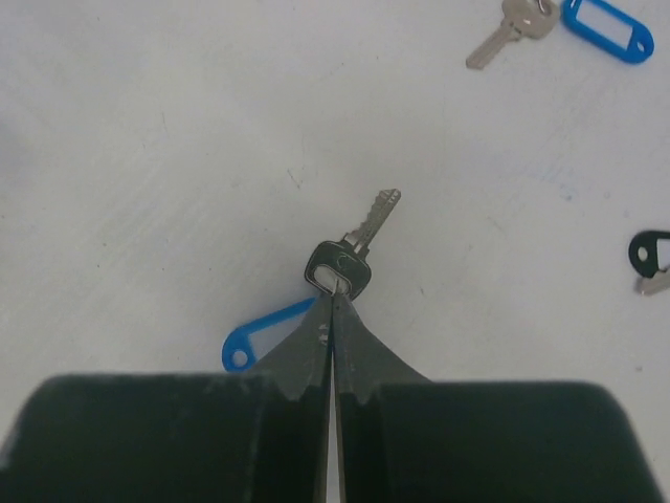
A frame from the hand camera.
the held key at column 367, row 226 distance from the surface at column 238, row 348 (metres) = 0.069
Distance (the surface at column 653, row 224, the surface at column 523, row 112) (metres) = 0.076
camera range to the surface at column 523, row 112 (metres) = 0.181
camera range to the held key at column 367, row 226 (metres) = 0.165
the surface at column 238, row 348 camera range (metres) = 0.152
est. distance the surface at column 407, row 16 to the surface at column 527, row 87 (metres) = 0.063
